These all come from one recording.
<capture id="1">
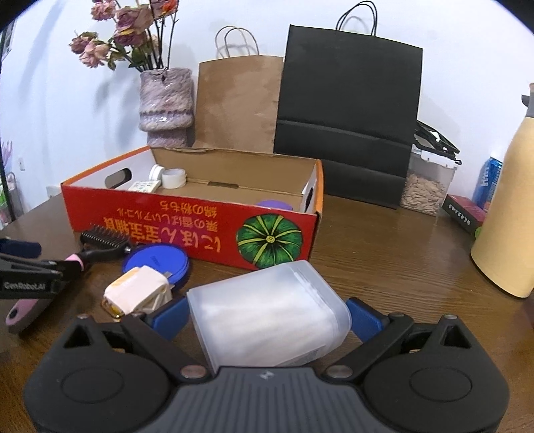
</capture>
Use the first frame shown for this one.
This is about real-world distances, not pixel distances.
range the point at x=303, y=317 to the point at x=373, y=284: 15 cm
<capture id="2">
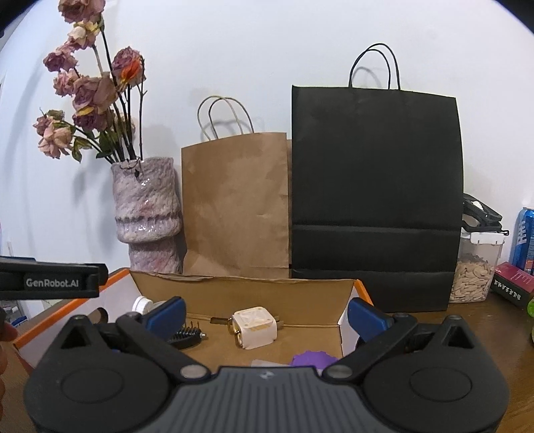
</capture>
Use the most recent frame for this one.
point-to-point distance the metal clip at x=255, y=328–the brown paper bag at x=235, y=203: 21 cm
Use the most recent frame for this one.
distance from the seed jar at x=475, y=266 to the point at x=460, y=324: 34 cm
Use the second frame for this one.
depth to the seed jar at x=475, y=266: 29 cm
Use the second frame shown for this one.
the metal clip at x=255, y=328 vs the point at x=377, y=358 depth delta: 20 cm
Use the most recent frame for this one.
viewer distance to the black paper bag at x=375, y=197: 30 cm
